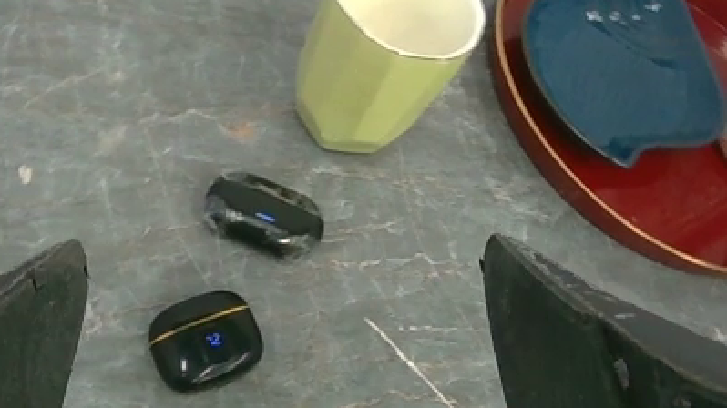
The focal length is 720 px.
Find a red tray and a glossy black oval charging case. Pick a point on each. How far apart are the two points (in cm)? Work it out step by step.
Red tray: pixel (680, 206), depth: about 49.2 cm
Glossy black oval charging case: pixel (203, 339), depth: about 33.9 cm
Offset across the image: about 31.6 cm
Depth offset = 49.2 - 33.9 = 15.3 cm
Total distance = sqrt(offset across the image^2 + depth offset^2) = sqrt(31.6^2 + 15.3^2) = 35.1 cm
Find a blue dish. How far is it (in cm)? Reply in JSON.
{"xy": [616, 55], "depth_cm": 53.2}
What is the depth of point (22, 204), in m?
0.374
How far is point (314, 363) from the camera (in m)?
0.372
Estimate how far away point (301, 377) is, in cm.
36.7
